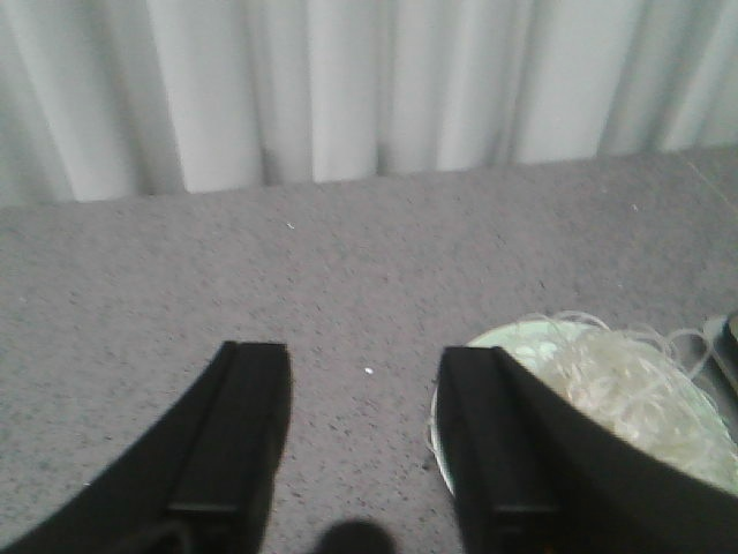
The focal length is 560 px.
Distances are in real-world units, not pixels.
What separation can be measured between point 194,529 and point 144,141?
1.985 feet

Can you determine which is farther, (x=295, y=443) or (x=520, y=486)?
(x=295, y=443)

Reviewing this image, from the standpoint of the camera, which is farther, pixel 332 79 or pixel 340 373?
pixel 332 79

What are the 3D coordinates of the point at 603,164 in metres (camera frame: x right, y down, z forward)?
(0.258, -0.096, 0.629)

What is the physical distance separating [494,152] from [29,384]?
50.7 cm

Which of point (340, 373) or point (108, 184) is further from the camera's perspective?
point (108, 184)

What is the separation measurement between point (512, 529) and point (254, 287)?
43.1 centimetres

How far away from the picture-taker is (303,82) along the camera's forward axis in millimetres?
572

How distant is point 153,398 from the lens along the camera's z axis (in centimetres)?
40.9

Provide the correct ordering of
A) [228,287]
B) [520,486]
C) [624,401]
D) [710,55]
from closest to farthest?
1. [520,486]
2. [624,401]
3. [228,287]
4. [710,55]

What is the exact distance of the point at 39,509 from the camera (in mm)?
351

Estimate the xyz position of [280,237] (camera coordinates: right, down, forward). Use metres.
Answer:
(-0.086, -0.014, 0.542)

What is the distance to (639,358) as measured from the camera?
1.091ft

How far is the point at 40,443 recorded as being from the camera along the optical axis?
1.262ft

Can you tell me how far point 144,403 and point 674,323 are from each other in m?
0.407

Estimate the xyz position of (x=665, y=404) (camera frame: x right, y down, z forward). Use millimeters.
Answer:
(170, 88, 327)

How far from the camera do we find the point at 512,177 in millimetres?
613

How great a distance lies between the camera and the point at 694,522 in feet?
0.205

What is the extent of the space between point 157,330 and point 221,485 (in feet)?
1.354

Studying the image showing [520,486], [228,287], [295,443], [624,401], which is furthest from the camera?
[228,287]

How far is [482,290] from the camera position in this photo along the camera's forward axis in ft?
1.585

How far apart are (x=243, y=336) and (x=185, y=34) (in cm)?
26.9

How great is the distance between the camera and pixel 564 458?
0.251ft
